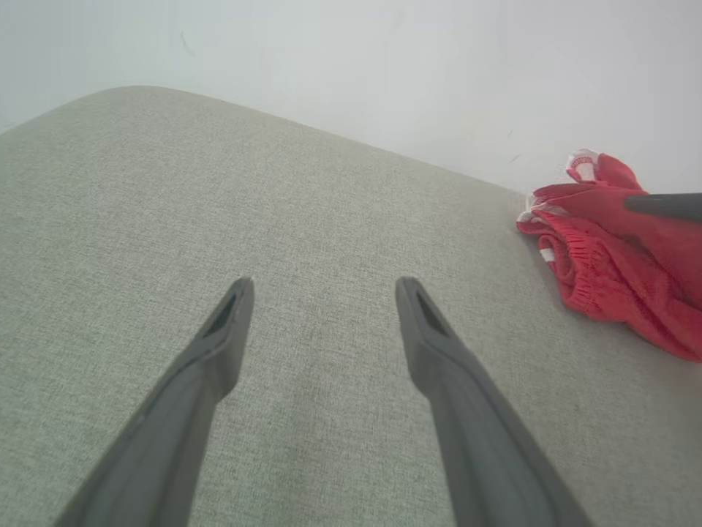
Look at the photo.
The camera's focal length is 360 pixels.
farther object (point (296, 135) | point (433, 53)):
point (433, 53)
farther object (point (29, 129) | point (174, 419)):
point (29, 129)
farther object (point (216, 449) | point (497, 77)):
point (497, 77)
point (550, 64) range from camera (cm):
56
